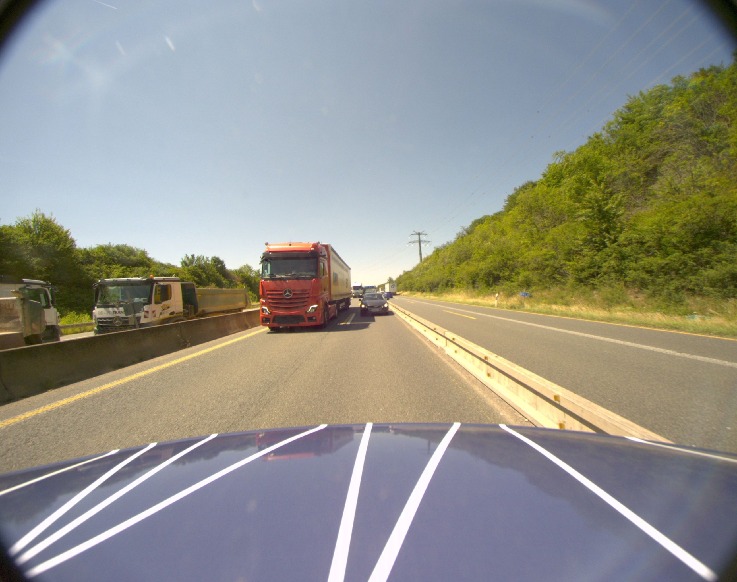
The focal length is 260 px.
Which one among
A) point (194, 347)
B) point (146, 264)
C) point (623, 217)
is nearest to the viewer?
point (194, 347)

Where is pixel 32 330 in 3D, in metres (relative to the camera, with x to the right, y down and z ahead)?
(-9.92, 1.06, 7.60)

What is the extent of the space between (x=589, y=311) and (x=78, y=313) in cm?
4264

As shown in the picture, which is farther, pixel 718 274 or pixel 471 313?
pixel 471 313

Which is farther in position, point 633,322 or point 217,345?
point 633,322

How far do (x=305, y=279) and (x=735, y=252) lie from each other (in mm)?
16109

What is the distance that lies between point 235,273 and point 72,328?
47938 millimetres

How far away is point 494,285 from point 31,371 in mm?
28888

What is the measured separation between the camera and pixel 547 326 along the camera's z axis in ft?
33.8

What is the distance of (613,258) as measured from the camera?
1315 cm

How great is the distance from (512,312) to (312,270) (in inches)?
484

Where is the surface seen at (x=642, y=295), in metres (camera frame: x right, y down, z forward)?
(12.82, 0.08, 12.17)

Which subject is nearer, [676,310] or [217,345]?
[217,345]

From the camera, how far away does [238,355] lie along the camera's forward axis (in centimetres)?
728

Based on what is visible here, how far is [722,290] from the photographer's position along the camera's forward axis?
9.46m

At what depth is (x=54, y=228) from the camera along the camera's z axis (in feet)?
89.7

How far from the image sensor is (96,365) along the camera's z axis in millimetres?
5652

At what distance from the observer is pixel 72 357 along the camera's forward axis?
206 inches

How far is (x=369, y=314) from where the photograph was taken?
626 inches

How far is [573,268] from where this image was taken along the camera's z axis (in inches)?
644

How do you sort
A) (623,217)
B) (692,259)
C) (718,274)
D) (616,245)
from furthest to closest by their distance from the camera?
1. (623,217)
2. (616,245)
3. (692,259)
4. (718,274)

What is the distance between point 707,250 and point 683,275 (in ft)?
4.60

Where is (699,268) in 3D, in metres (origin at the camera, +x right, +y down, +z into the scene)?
(13.64, -1.03, 10.71)
